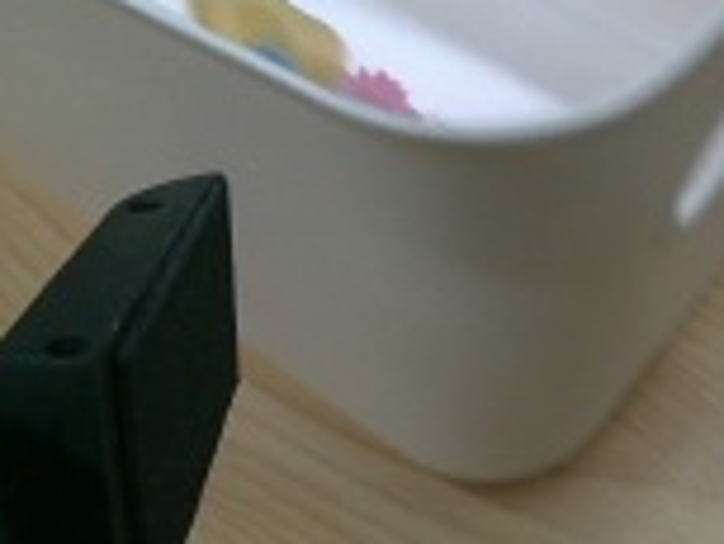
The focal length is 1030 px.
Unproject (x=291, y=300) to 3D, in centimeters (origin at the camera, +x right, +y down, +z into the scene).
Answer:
(-1.4, 0.6, 21.4)

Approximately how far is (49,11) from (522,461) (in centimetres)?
13.9

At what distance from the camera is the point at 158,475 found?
0.262ft

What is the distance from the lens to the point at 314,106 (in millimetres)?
139

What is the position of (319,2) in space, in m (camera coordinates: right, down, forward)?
(-0.014, -0.094, 0.355)

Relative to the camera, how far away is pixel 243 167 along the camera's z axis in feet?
0.575

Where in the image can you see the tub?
(537, 290)

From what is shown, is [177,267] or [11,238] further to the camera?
[11,238]

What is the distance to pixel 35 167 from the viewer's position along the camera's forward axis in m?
0.291

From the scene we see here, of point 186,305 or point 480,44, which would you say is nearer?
point 186,305

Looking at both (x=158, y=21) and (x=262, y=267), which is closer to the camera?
(x=158, y=21)

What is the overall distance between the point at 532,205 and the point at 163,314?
0.245 ft

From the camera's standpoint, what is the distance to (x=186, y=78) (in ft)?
0.528

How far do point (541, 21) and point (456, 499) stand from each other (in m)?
0.163

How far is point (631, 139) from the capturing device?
138mm

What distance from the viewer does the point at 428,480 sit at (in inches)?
10.33

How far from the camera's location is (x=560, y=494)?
10.10 inches

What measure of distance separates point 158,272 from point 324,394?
17.1cm
